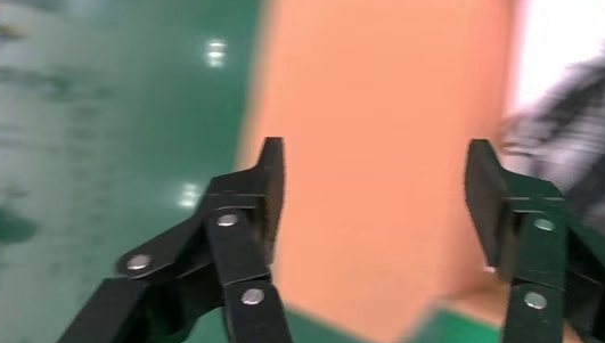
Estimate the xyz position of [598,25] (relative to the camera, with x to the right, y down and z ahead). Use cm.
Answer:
(19.5, -9.6, 30.3)

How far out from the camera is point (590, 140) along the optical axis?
30.3 cm

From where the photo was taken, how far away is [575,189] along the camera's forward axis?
30.8 cm

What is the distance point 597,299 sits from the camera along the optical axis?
10.6 cm

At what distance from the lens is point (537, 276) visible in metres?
0.099

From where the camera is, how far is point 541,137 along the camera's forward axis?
1.078 feet

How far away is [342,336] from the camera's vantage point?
1.567 ft

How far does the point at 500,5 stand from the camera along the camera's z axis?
348mm

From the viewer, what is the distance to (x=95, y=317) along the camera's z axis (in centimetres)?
9.7

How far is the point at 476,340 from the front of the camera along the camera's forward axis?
1.197 ft

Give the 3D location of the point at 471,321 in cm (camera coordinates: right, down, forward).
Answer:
(12.7, 11.3, 36.9)
